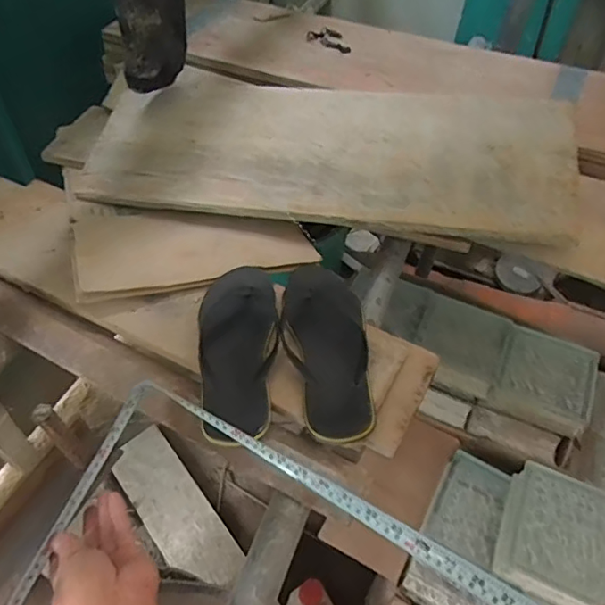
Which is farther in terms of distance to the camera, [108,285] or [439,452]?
[439,452]

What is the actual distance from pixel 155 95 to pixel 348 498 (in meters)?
0.80

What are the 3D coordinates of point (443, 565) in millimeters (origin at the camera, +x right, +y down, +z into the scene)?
(121, 225, 452)

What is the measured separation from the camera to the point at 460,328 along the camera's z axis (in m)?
1.23

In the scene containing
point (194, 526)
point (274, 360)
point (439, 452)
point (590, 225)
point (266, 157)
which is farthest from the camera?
point (194, 526)

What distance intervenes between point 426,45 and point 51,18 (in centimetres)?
75.9

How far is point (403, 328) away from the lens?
1.23 metres

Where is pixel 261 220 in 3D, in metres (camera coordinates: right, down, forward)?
(-0.067, -0.131, 0.848)

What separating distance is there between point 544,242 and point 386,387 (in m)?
0.33

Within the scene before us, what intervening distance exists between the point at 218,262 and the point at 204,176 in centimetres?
17.6

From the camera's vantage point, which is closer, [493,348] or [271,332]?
[271,332]

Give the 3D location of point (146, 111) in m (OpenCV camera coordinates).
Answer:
(-0.287, -0.353, 0.971)

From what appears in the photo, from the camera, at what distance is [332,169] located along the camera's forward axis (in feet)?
2.81

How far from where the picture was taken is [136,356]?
706 millimetres

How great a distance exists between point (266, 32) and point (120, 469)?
1160 mm

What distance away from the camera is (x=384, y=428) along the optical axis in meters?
0.65

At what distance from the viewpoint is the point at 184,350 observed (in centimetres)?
68.9

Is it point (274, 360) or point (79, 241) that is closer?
point (274, 360)

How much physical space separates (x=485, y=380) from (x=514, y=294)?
93.4 cm

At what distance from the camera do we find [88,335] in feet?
2.34

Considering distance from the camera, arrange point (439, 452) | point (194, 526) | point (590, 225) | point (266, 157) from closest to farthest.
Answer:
1. point (590, 225)
2. point (266, 157)
3. point (439, 452)
4. point (194, 526)

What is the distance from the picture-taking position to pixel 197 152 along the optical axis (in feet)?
2.96

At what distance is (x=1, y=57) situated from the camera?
1.00 meters
